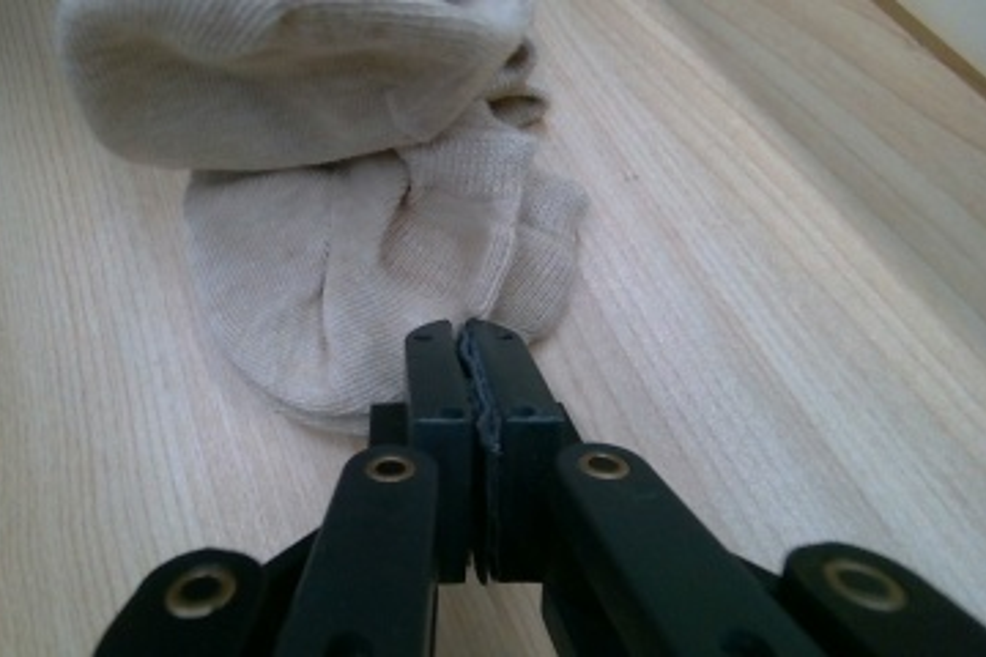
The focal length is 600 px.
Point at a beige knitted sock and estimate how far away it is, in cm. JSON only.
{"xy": [228, 86], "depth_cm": 9.5}
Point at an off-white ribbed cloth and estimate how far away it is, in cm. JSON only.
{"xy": [382, 223], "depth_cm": 11.1}
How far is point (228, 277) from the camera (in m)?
0.111
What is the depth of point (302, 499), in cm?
10.8
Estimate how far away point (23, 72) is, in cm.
16.6
